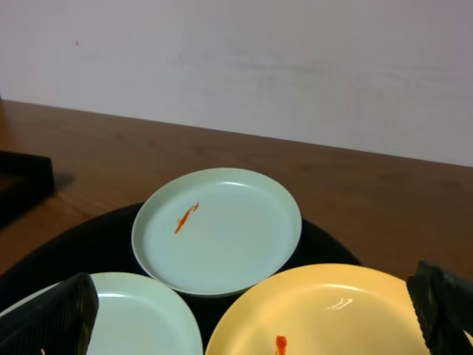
Prompt: Compared with the right side of the image, does the left side show less or more of the small tray at x=12, y=192?
Response: more

Prompt: If this photo were flipped left-to-right, on which side would the yellow plate at x=338, y=309 appear, right or left?
Response: left

